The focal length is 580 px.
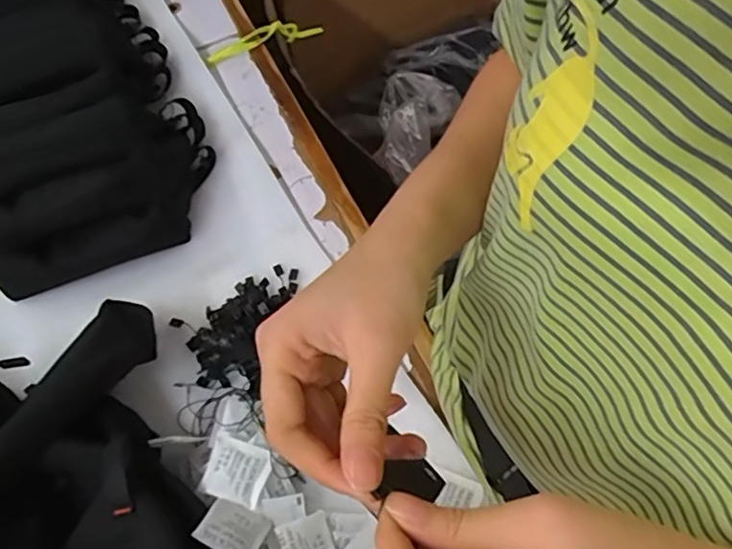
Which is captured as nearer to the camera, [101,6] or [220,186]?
[220,186]

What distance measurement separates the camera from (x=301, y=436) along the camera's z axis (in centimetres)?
23.6

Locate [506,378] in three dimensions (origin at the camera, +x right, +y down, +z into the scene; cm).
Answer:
(7.9, 5.8, 32.5)

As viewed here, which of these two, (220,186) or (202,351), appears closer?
(202,351)

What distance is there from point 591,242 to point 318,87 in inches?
38.08

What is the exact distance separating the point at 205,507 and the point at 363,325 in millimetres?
218

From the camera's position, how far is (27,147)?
0.490 metres

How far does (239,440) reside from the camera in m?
0.408

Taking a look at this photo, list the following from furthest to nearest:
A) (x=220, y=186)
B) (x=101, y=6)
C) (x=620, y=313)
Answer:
(x=101, y=6), (x=220, y=186), (x=620, y=313)

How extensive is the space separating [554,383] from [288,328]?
0.438ft

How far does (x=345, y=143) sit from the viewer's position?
0.797 metres

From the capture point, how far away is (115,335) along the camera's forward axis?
0.401 m

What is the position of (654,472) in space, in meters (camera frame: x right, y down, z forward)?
(0.119, 0.082, 0.240)

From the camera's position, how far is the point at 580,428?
27.6 cm

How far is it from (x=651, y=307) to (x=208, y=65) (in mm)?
546

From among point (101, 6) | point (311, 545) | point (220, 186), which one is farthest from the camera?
point (101, 6)

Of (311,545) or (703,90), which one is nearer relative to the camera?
(703,90)

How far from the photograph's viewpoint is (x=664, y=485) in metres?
0.236

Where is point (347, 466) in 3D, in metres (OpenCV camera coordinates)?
(-0.007, 0.076, 0.226)

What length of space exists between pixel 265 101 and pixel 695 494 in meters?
0.516

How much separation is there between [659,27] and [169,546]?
0.361 meters

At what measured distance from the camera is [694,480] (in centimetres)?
22.0

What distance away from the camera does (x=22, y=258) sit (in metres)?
0.483
